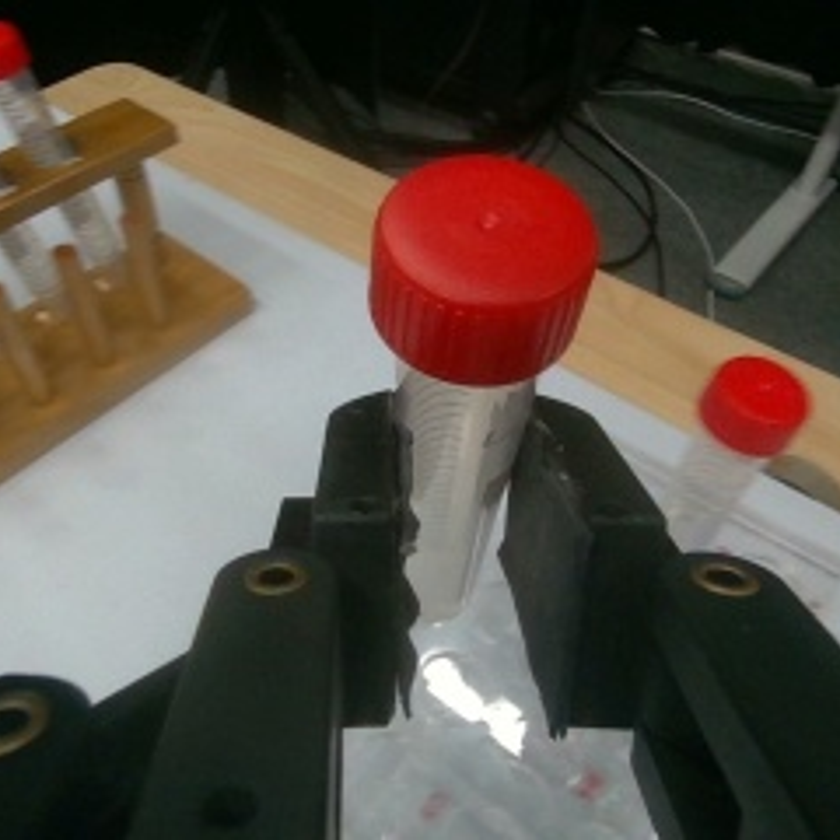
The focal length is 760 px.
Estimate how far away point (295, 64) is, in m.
1.420
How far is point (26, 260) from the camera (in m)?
0.311
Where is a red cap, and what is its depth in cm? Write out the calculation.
Position in the image: (488, 239)
Edges: (484, 155), (484, 383)
Apparent size = 383 - 155 = 228 px
Physical size: about 1.8 cm
Distance from the camera = focal length * physical size / apparent size = 760 * 1.8 / 228 = 6.0 cm
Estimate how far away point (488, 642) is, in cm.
18.5
